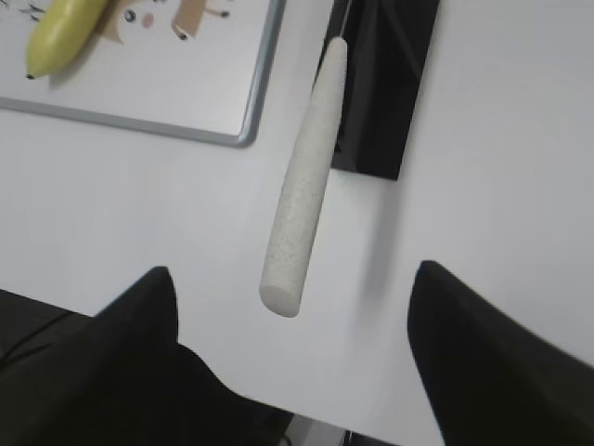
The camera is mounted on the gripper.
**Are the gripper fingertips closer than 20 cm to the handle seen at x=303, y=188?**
Yes

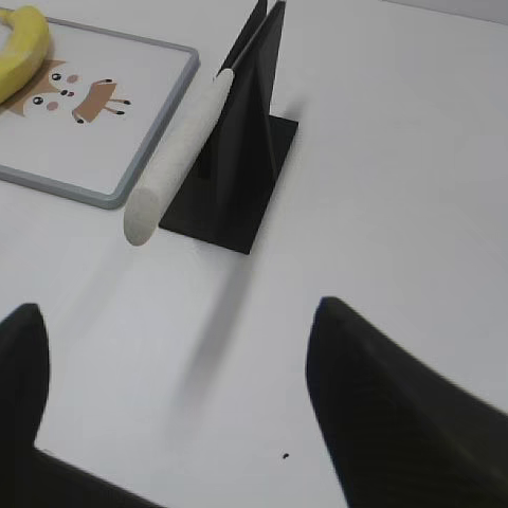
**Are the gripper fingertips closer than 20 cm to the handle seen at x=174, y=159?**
Yes

